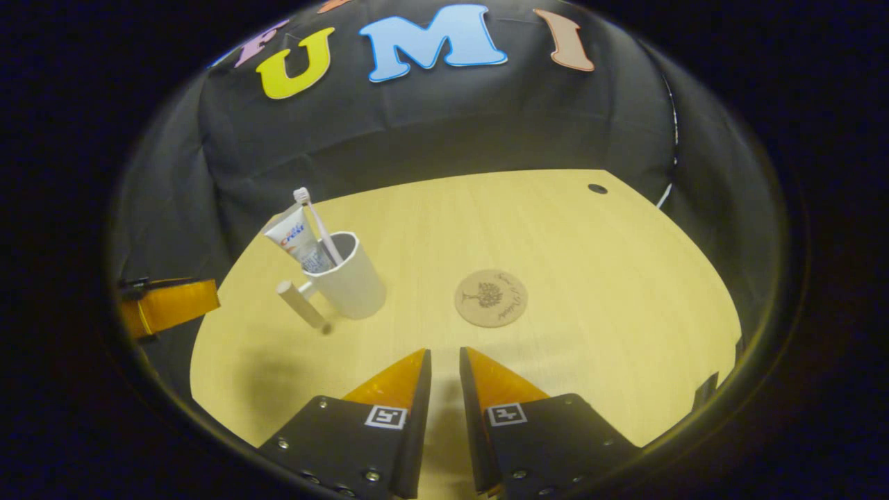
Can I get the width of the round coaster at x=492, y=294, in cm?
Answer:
approx. 9.1 centimeters
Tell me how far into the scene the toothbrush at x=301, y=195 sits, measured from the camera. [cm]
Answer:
approx. 19.5 centimeters
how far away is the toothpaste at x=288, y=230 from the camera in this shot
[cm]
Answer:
approx. 16.2 centimeters
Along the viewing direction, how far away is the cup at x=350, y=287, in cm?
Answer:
approx. 24.0 centimeters
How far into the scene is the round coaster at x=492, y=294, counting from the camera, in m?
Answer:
approx. 0.280 meters
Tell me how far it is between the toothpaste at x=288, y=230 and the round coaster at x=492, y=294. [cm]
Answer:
approx. 23.9 centimeters
